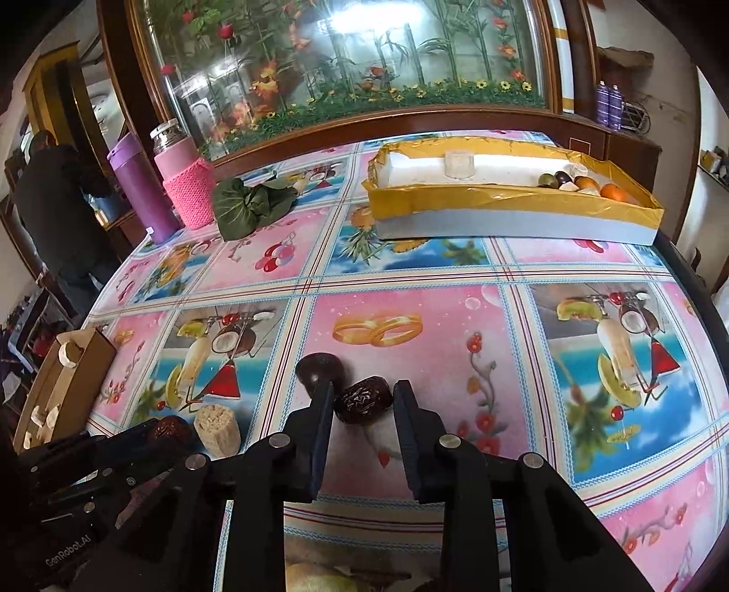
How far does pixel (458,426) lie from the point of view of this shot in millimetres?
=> 119 mm.
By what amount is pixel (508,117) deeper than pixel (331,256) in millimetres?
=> 585 mm.
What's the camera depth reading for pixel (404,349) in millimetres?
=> 155 mm.
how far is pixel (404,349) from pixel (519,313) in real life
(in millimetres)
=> 75 mm.
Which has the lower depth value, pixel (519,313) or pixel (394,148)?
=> Pixel (519,313).
